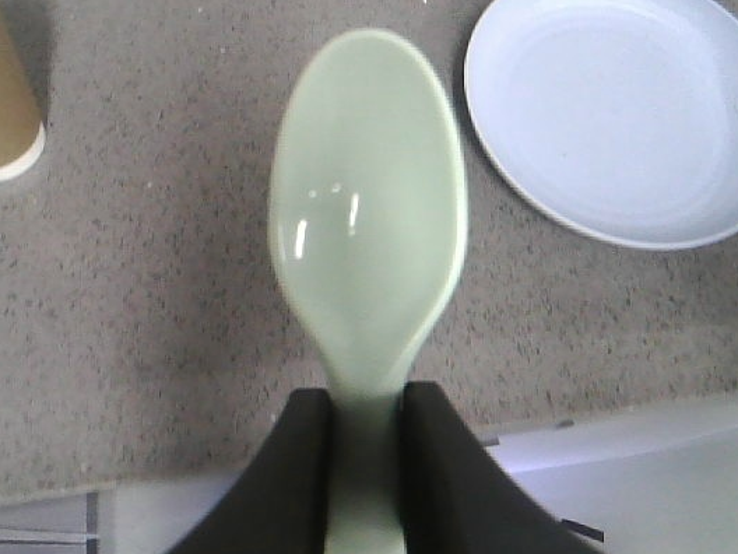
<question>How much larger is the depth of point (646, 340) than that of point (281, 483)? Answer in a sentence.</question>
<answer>My estimate is 33.5 centimeters.</answer>
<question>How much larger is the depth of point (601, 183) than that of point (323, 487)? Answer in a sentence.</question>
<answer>My estimate is 35.3 centimeters.</answer>
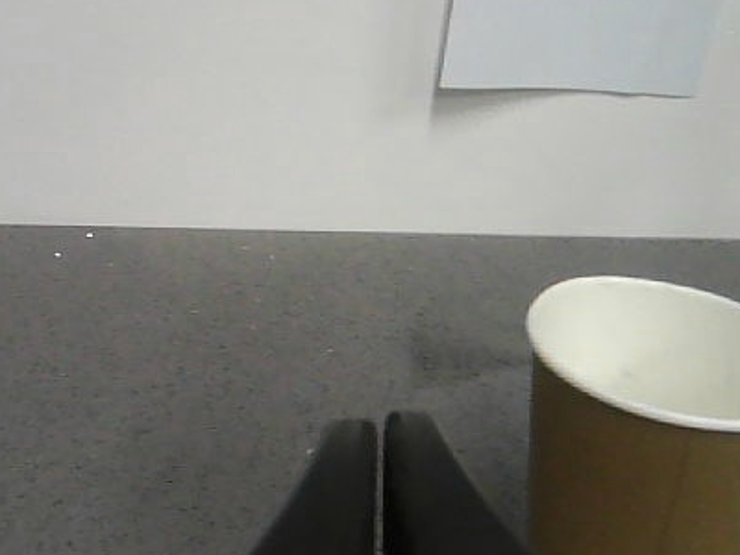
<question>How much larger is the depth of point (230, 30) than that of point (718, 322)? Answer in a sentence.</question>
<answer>My estimate is 30.3 centimeters.</answer>
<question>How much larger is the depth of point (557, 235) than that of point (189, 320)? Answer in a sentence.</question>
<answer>My estimate is 17.0 centimeters.</answer>
